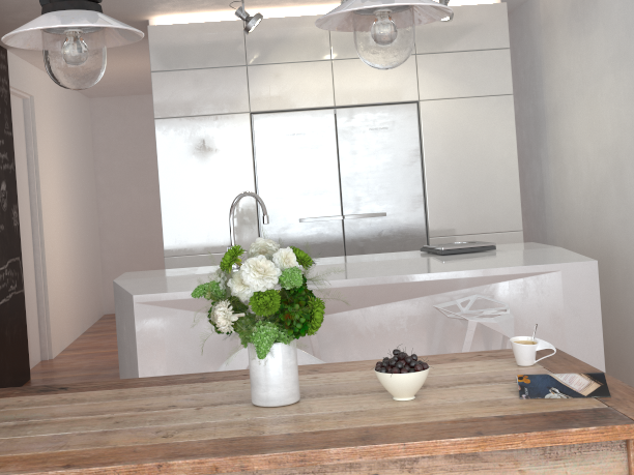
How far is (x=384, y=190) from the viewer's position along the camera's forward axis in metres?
6.14

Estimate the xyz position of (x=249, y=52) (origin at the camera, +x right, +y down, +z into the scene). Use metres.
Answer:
(-0.45, -1.23, 6.01)

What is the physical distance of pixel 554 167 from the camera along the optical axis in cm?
623

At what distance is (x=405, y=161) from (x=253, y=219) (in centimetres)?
109

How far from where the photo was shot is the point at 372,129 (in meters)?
6.11

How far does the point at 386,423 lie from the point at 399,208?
4022 millimetres

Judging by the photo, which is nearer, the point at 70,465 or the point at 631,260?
the point at 70,465

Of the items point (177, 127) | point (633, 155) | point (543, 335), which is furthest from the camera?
point (177, 127)

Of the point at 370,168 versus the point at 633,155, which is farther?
the point at 370,168

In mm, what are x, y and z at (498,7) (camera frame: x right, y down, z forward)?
(1214, -1537, 6120)

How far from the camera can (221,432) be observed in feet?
7.25

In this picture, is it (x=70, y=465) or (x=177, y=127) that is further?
(x=177, y=127)

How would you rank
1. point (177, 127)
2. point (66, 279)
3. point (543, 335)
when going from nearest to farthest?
point (543, 335) < point (177, 127) < point (66, 279)

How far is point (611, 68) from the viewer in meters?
5.15

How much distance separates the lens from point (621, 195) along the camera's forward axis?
5.18 meters

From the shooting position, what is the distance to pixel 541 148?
21.3 ft

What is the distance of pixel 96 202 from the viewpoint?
34.5 feet

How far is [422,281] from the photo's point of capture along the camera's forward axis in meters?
4.23

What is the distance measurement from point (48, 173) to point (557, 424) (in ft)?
21.9

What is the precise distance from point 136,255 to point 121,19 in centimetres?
494

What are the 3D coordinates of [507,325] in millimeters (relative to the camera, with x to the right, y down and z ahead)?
(797, 368, 3919)

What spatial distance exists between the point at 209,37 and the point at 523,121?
243 centimetres

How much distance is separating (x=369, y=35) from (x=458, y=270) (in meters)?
2.03
